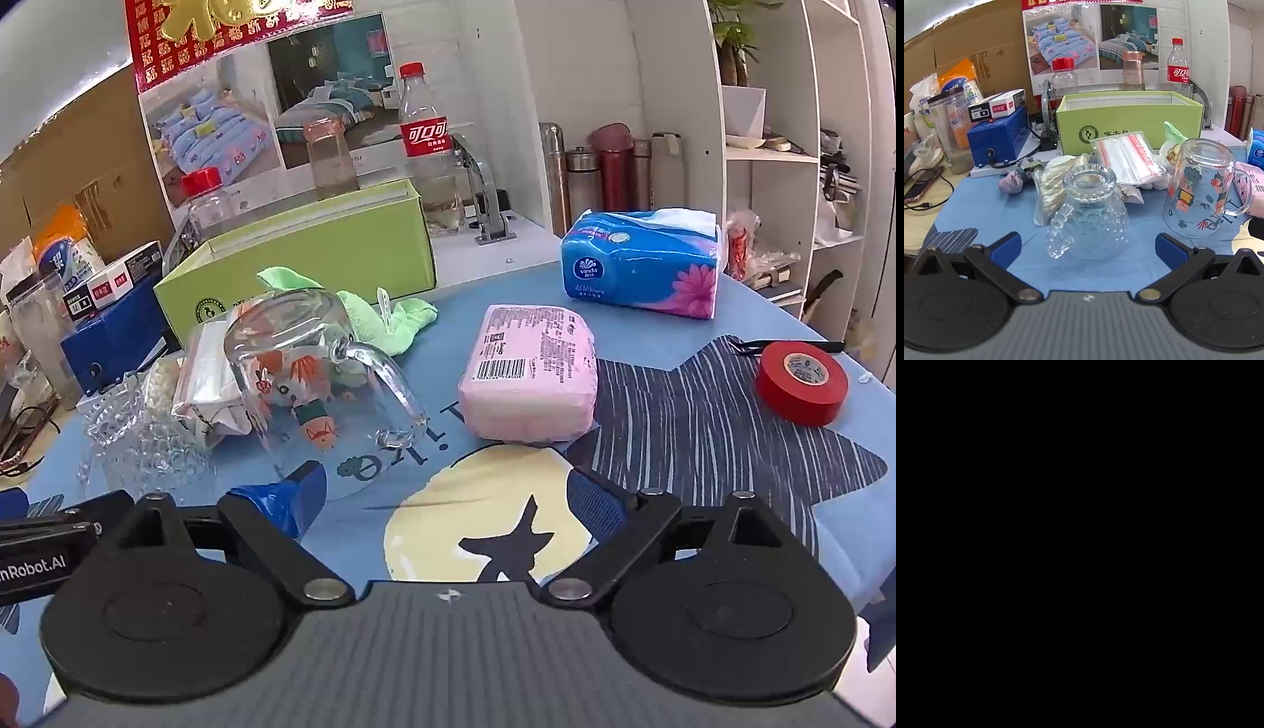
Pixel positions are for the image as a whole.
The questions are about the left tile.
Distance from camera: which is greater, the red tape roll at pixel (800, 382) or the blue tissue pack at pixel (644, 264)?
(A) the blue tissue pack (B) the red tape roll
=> A
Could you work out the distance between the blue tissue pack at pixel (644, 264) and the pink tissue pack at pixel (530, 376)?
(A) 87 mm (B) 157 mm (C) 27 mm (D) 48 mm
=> B
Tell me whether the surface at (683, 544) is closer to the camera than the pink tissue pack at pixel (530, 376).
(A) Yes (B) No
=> A
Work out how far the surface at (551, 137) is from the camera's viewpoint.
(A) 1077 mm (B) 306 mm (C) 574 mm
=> C
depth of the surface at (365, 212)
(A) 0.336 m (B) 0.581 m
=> A
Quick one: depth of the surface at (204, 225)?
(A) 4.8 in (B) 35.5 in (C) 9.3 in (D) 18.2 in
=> D
